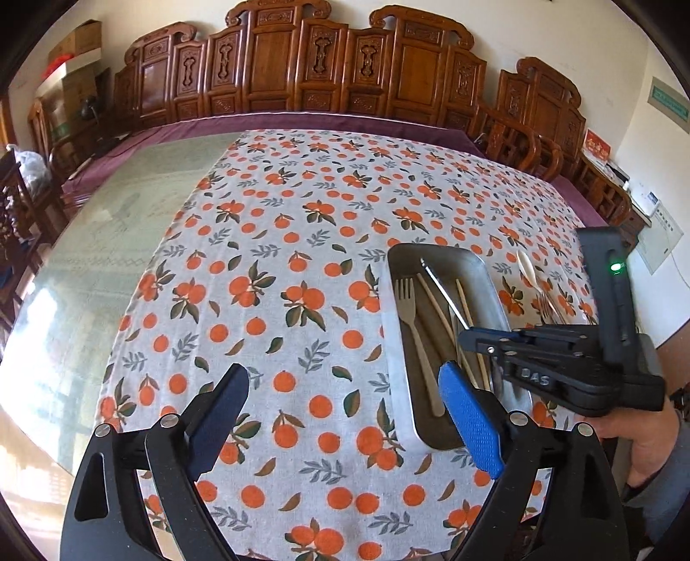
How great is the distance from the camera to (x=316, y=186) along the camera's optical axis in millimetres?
426

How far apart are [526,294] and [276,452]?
1.261 ft

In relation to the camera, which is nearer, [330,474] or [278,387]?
[330,474]

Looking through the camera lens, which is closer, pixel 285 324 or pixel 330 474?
pixel 330 474

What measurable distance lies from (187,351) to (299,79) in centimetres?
128.6

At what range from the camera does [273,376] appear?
0.775 feet

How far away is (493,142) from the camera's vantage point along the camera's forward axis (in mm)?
887

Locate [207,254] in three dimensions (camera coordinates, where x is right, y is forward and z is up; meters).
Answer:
(-0.183, 0.317, 0.052)

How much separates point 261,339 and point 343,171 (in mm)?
358

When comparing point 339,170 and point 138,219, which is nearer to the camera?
point 138,219

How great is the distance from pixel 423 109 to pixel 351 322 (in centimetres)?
125.8

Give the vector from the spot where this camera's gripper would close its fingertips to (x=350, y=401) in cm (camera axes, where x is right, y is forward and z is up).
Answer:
(0.5, 9.9, -6.5)

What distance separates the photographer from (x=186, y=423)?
7.0 centimetres

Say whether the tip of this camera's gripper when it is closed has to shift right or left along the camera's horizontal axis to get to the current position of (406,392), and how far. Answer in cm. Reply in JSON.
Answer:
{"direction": "right", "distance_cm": 4.8}

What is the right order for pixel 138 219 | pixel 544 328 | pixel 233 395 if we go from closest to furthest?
pixel 233 395 → pixel 544 328 → pixel 138 219

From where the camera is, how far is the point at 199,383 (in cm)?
22.1

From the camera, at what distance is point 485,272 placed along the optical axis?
0.274 metres

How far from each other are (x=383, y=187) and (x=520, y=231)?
0.938 ft

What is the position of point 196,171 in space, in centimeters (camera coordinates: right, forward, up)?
(-30.7, 44.7, 25.5)

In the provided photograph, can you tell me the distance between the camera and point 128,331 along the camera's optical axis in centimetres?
23.8

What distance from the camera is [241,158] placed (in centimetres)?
48.2

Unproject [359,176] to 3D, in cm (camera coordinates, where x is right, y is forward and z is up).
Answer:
(2.7, 46.1, 21.8)

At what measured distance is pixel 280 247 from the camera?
335 millimetres

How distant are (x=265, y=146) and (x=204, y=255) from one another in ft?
1.168

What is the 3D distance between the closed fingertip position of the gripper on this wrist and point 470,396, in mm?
65

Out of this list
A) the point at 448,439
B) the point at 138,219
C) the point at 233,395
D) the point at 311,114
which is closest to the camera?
the point at 233,395

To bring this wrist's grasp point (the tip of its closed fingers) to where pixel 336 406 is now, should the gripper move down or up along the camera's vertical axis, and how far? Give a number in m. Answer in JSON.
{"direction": "down", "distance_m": 0.068}
